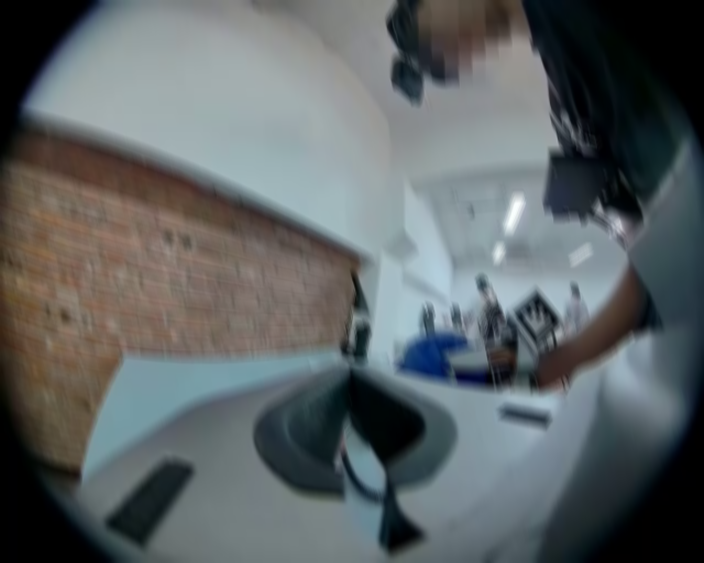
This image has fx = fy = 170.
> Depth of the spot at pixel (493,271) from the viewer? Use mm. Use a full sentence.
The z-distance from the camera to the spot at pixel (493,271) is 4206 millimeters.
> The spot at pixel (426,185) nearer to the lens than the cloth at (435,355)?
Nope
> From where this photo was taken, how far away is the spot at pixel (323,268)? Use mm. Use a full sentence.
Seen from the camera, the spot at pixel (323,268) lies at a depth of 1019 millimeters.
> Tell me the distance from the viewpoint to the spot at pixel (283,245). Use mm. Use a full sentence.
From the viewpoint of this photo, the spot at pixel (283,245) is 797 millimeters away.
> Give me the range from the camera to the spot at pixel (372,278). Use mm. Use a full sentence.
Measured from the camera, the spot at pixel (372,278) is 1226 millimeters away.
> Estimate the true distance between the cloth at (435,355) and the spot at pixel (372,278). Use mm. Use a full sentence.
distance from the cloth at (435,355) to the spot at pixel (372,278) is roughly 1025 millimeters
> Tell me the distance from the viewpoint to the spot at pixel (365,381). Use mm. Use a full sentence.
Looking through the camera, the spot at pixel (365,381) is about 86 millimeters away.
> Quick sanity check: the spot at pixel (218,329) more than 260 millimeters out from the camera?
Yep
